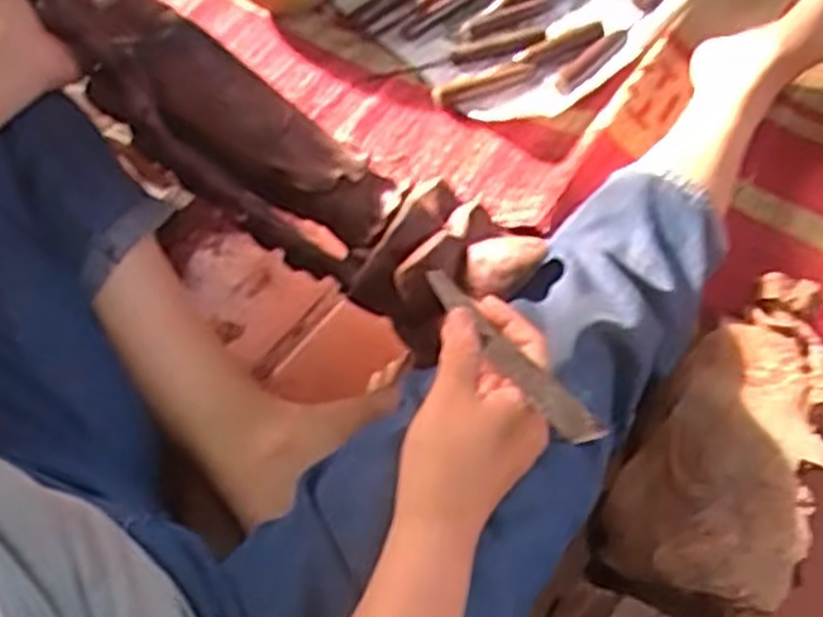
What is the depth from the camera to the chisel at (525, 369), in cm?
47.2
